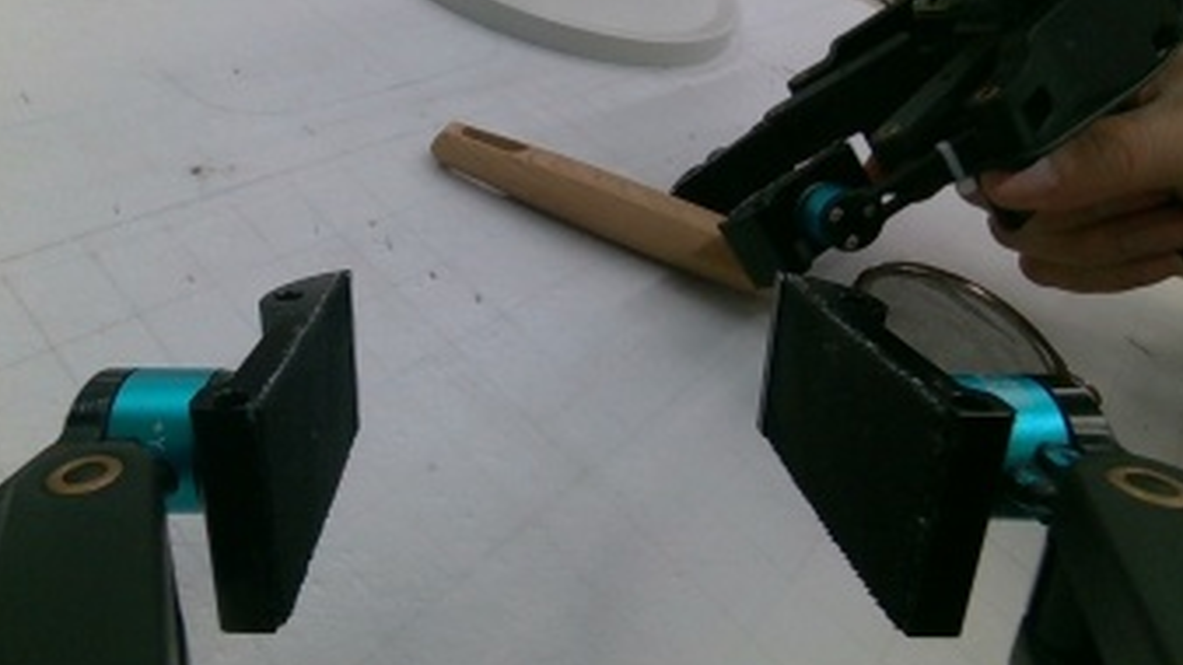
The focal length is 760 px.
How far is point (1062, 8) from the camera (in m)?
0.183
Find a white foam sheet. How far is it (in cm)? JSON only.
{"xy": [106, 85], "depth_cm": 23.8}
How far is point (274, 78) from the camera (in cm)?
26.6
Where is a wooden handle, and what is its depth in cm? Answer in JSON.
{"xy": [579, 194], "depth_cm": 24.1}
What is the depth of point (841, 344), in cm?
8.7
